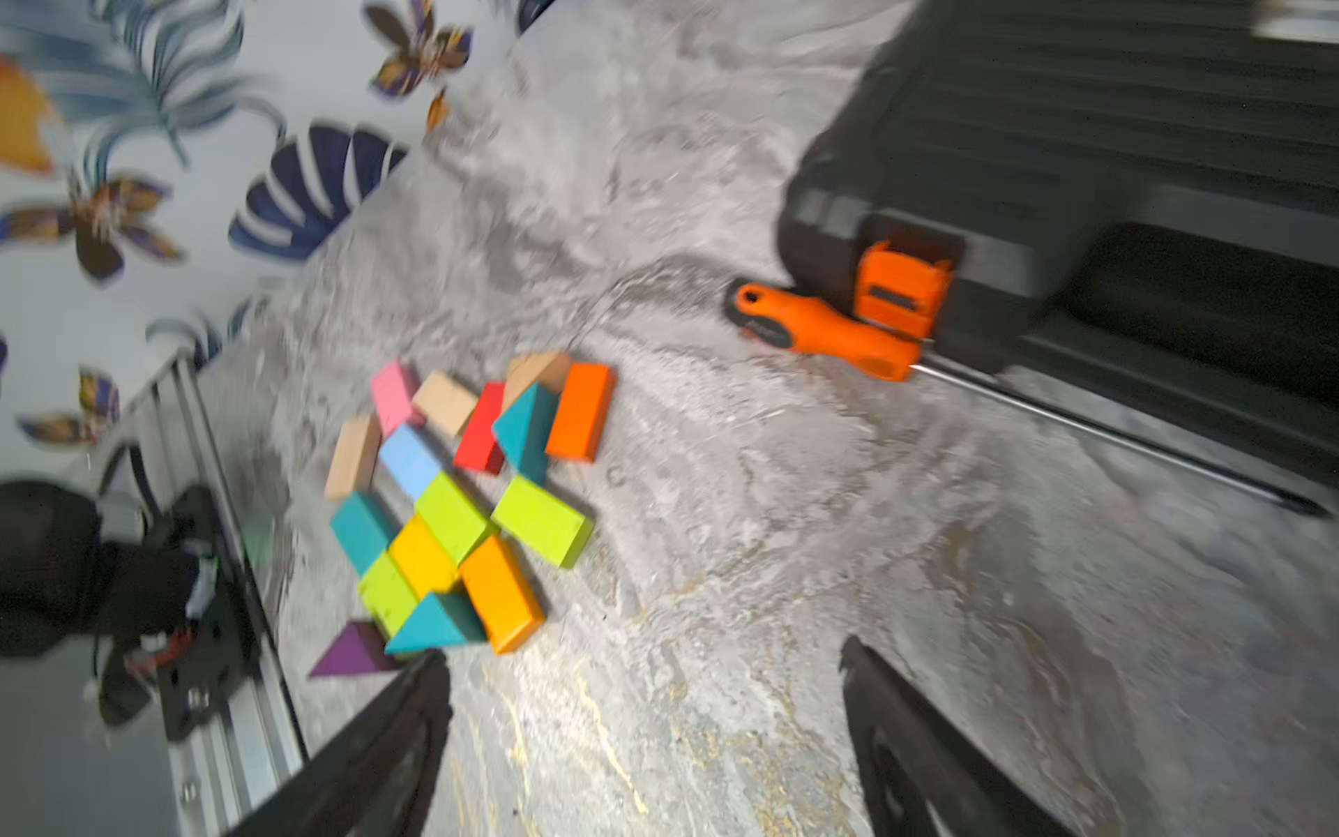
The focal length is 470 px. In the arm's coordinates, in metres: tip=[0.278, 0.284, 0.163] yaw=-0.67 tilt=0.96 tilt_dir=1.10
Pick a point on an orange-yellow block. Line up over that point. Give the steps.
Orange-yellow block: pixel (583, 408)
Going straight down, the gripper lands at: (739, 669)
Gap right in the image ≈ -0.088 m
Gap up in the image ≈ 0.140 m
Image right, in the arm's axes = (cos(yaw), sin(yaw)) = (cos(-0.67), sin(-0.67)) = (0.784, -0.621)
Image up, in the arm's axes = (-sin(yaw), cos(yaw)) = (0.621, 0.784)
Move = gap right × image right + gap up × image up = -0.088 × (0.784, -0.621) + 0.140 × (0.621, 0.784) = (0.018, 0.164) m
New position = tip + move = (0.278, 0.284) + (0.018, 0.164) = (0.296, 0.448) m
Length of the move = √(0.018² + 0.164²) = 0.165 m
Lined up to begin with (within 0.02 m)? 0.165 ≥ 0.02, so no
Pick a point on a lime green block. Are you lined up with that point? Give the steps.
Lime green block: pixel (537, 518)
Going straight down, the gripper lands at: (739, 669)
Gap right in the image ≈ -0.114 m
Gap up in the image ≈ 0.074 m
Image right, in the arm's axes = (cos(yaw), sin(yaw)) = (cos(-0.67), sin(-0.67)) = (0.784, -0.621)
Image up, in the arm's axes = (-sin(yaw), cos(yaw)) = (0.621, 0.784)
Move = gap right × image right + gap up × image up = -0.114 × (0.784, -0.621) + 0.074 × (0.621, 0.784) = (-0.043, 0.129) m
New position = tip + move = (0.278, 0.284) + (-0.043, 0.129) = (0.235, 0.413) m
Length of the move = √((-0.043)² + 0.129²) = 0.136 m
Lined up (within 0.02 m)? 0.136 ≥ 0.02, so no
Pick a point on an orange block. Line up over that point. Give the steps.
Orange block: pixel (499, 591)
Going straight down, the gripper lands at: (739, 669)
Gap right in the image ≈ -0.135 m
Gap up in the image ≈ 0.036 m
Image right, in the arm's axes = (cos(yaw), sin(yaw)) = (cos(-0.67), sin(-0.67)) = (0.784, -0.621)
Image up, in the arm's axes = (-sin(yaw), cos(yaw)) = (0.621, 0.784)
Move = gap right × image right + gap up × image up = -0.135 × (0.784, -0.621) + 0.036 × (0.621, 0.784) = (-0.083, 0.112) m
New position = tip + move = (0.278, 0.284) + (-0.083, 0.112) = (0.195, 0.396) m
Length of the move = √((-0.083)² + 0.112²) = 0.139 m
Lined up to begin with (within 0.02 m)? 0.139 ≥ 0.02, so no
